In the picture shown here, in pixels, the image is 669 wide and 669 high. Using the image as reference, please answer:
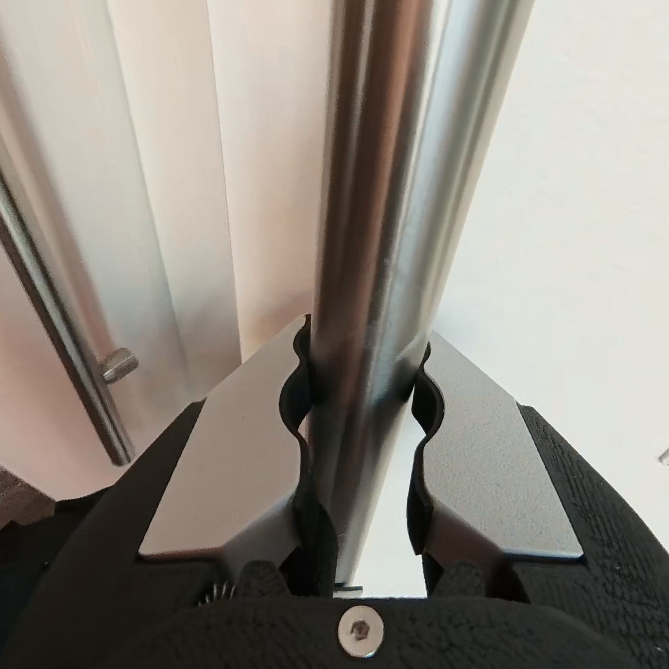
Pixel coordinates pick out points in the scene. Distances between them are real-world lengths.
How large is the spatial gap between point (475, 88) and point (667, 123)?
160 millimetres

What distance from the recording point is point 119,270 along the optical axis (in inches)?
17.42

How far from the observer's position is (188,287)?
430mm

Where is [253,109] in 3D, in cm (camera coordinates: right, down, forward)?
(-2.5, -7.1, 13.4)

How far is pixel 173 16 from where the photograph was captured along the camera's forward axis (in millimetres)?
278

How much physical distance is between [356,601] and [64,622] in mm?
42

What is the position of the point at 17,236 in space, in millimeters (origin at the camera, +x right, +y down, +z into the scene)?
(-265, -80, 362)

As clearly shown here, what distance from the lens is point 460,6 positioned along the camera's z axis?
7.0 cm

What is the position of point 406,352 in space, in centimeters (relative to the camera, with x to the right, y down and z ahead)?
(2.0, 0.5, 10.5)

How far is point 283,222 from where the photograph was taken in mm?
158

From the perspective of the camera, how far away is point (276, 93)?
0.126m

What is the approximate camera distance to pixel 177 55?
29.2 centimetres

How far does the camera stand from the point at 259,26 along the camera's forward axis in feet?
0.386

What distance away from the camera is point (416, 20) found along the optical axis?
0.072 metres

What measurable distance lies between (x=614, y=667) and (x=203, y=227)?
386 millimetres
